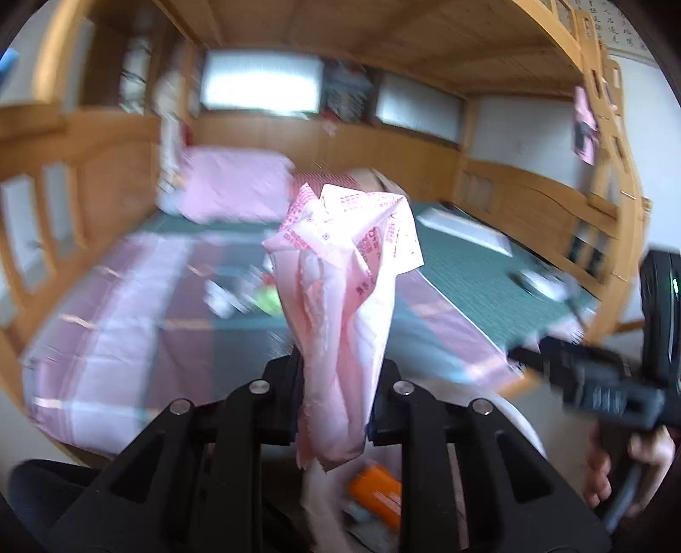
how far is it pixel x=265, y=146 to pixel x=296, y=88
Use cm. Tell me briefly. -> Straight-line distance, pixel x=265, y=146 to pixel x=296, y=88: 44.1 cm.
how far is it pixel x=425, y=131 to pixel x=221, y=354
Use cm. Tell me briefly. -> Straight-line distance, pixel x=425, y=131 to pixel x=221, y=354: 191.9 cm.
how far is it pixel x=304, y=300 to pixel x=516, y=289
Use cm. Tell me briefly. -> Straight-line distance, pixel x=304, y=300 to pixel x=516, y=289: 97.5 cm.
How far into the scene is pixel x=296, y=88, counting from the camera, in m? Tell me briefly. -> Measured from the camera, pixel x=296, y=88 is 1.340 m away.
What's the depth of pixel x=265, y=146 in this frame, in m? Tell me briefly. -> Looking through the camera, pixel x=265, y=146 is about 1.420 m away.
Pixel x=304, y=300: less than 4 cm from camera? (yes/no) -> no
